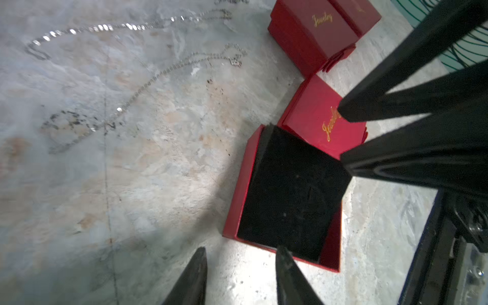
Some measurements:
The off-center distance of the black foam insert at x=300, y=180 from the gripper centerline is 1.7 inches right.
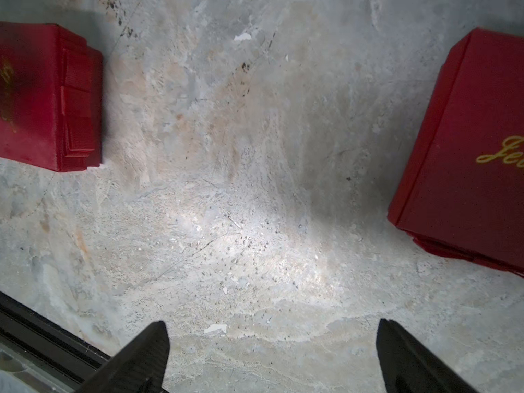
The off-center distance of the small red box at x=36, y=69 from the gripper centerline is 5.8 inches left.
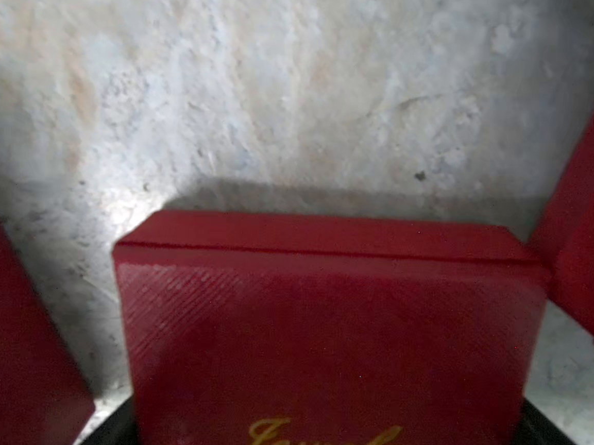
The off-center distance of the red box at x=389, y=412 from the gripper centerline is 0.6 inches right.
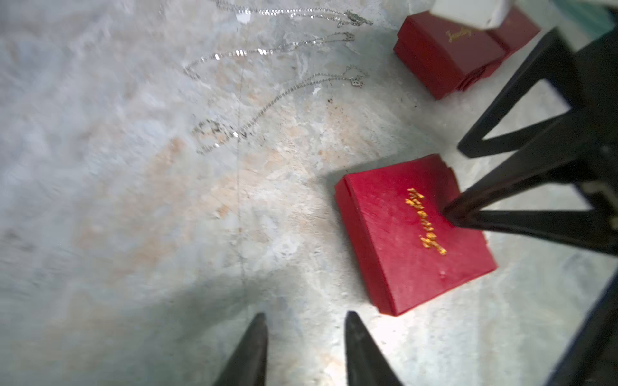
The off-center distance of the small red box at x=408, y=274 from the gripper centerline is 2.5 inches right.
